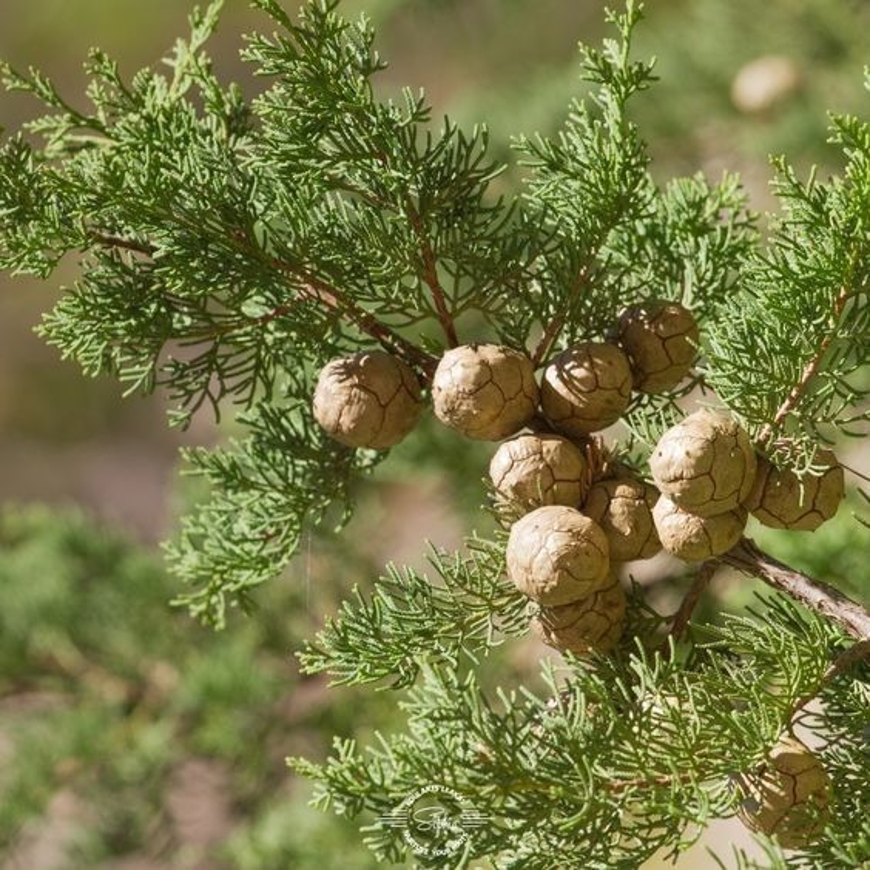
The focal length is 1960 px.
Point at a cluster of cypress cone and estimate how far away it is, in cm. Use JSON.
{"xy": [600, 491], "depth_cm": 54.1}
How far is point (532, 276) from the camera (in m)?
0.571
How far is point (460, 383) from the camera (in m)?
0.539
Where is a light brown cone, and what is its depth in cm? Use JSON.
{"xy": [787, 795], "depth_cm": 51.4}
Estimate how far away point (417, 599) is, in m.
0.552
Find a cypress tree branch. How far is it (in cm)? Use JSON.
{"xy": [310, 293], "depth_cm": 57.6}
